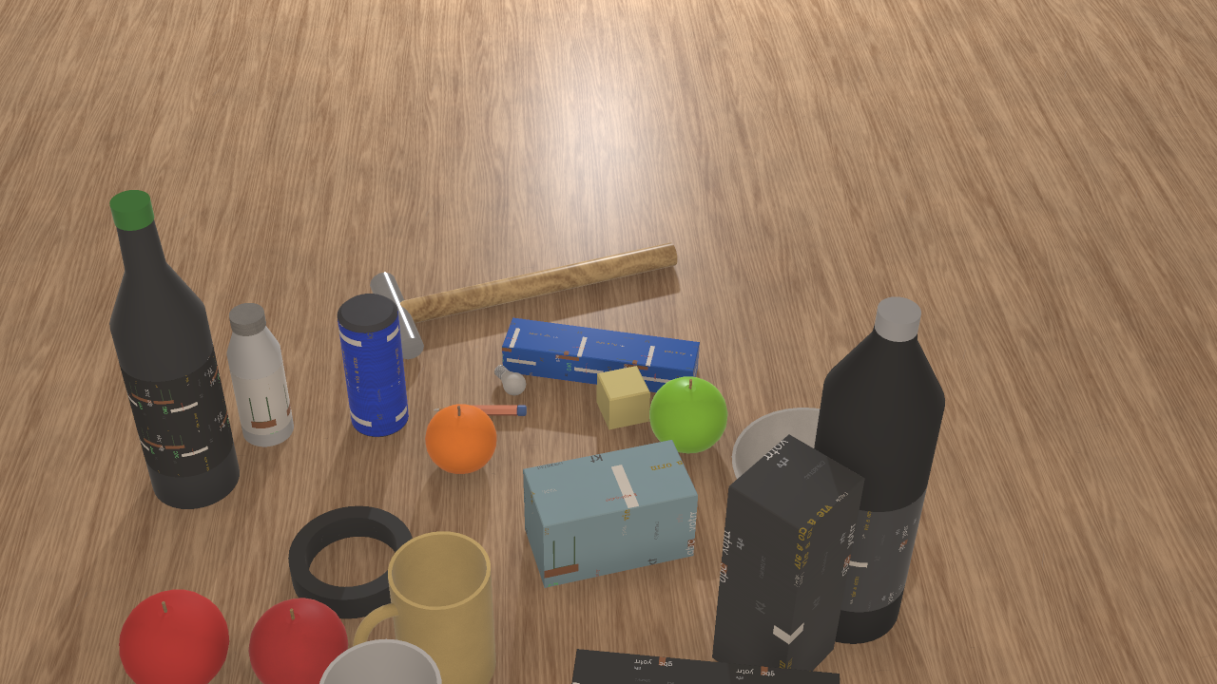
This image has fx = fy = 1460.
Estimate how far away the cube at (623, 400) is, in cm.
135.8
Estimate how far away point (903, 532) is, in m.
1.10
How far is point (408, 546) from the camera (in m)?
1.10
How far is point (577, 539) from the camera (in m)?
1.19
